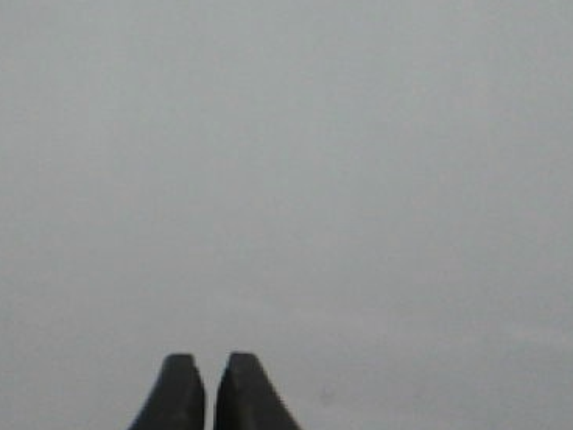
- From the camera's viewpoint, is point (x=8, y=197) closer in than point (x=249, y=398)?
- nope
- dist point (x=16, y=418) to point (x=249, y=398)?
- 7.0 in
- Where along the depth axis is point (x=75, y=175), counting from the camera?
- 10.2 in
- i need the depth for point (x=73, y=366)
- 10.0 in
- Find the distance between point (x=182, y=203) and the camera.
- 10.4 in
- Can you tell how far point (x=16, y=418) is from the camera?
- 9.8 in
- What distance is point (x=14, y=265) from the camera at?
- 10.0 in
